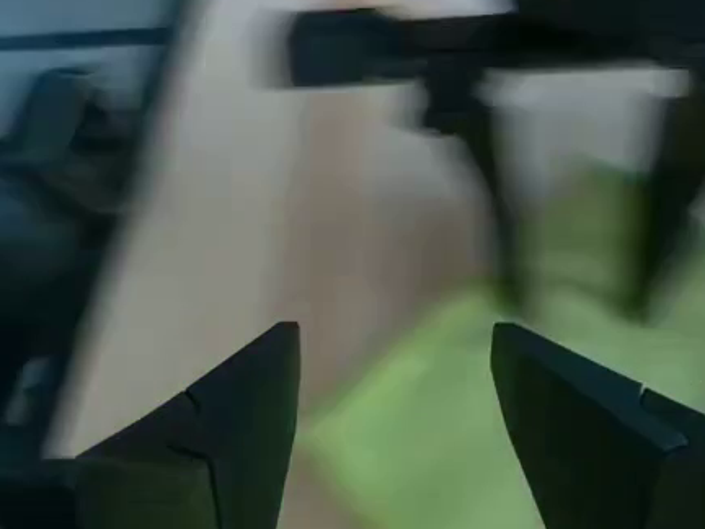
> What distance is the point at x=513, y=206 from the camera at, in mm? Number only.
159
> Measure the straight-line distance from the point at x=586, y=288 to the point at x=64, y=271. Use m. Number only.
0.197
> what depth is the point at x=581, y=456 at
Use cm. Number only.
7.4
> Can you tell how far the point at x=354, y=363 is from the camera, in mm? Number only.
183
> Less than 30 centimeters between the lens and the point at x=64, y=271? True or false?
true
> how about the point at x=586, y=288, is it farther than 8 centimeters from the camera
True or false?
true
